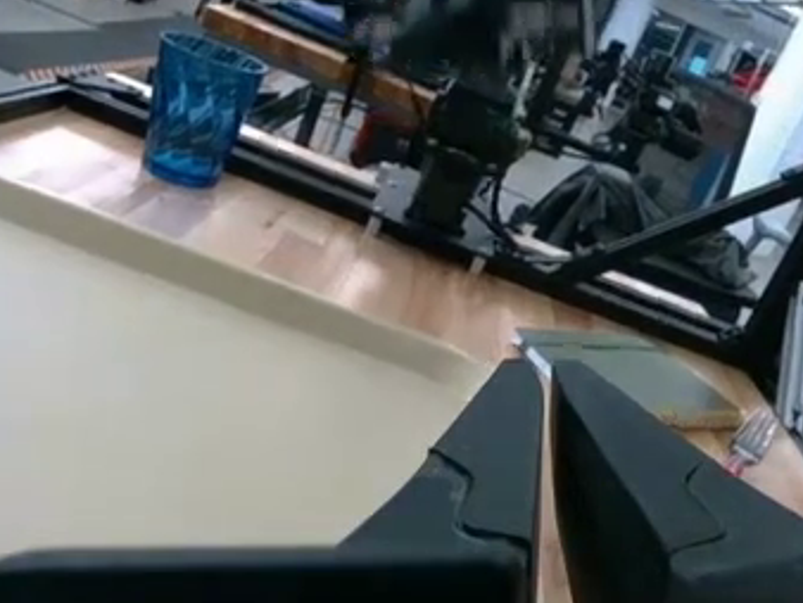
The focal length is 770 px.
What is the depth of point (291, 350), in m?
0.49
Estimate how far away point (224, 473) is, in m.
0.36
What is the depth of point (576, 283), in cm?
78.1
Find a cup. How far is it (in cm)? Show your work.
Pixel: (210, 77)
Opposite edges: (152, 98), (237, 126)
Size in the image = √((237 − 152)² + (126 − 98)²) = 89 px
Actual size ≈ 7.3 cm
Depth = focal length × actual size / size in the image = 770 × 7.3 / 89 = 63.2 cm
